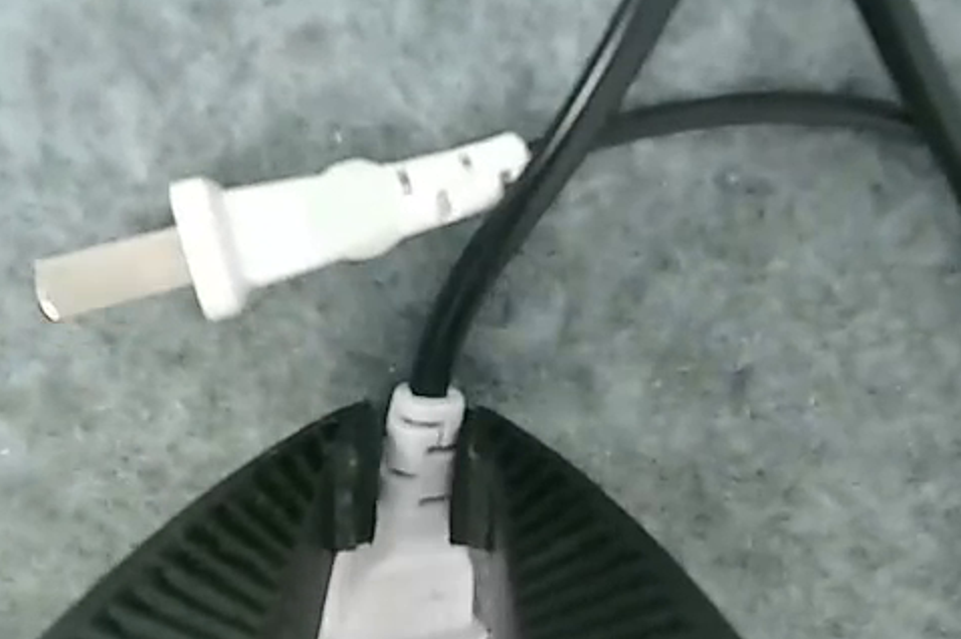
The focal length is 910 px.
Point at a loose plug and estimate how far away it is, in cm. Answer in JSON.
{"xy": [318, 209], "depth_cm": 9.5}
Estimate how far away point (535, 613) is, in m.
0.09
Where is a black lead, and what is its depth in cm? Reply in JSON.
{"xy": [590, 73], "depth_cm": 10.4}
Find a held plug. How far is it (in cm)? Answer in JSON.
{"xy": [399, 583], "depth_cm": 12.1}
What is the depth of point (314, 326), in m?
0.12
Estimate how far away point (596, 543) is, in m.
0.10
